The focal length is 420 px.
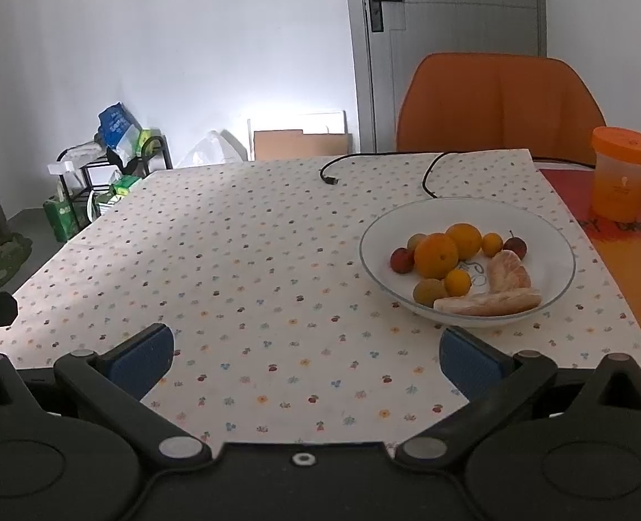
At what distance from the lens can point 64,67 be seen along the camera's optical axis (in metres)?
1.83

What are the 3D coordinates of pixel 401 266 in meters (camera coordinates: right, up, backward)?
(0.078, -0.006, -0.396)

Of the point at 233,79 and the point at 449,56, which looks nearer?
the point at 449,56

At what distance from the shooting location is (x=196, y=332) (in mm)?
365

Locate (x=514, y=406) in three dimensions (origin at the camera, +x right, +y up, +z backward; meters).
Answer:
(0.036, -0.028, -0.069)

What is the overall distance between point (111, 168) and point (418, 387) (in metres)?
2.13

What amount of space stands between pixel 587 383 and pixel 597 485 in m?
0.03

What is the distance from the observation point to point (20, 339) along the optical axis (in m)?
0.36

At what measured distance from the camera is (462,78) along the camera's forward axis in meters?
0.79

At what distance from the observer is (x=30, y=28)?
169.8cm

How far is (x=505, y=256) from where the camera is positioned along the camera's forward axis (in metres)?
0.38

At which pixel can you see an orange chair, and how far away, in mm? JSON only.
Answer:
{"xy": [499, 102], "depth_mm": 804}

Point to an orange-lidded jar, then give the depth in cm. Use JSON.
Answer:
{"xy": [623, 181], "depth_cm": 42.1}

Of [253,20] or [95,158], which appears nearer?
[253,20]

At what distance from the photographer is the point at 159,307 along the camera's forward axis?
1.318ft

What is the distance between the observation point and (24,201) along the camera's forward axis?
7.835 feet

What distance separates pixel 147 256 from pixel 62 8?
2.14 m

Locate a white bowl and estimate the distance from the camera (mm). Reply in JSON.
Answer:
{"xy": [555, 245], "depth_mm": 368}

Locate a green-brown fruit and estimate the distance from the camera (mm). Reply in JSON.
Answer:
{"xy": [429, 291], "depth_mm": 347}

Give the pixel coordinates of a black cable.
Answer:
(381, 155)

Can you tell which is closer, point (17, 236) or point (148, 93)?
point (148, 93)

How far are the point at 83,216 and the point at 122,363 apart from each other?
244.5 cm
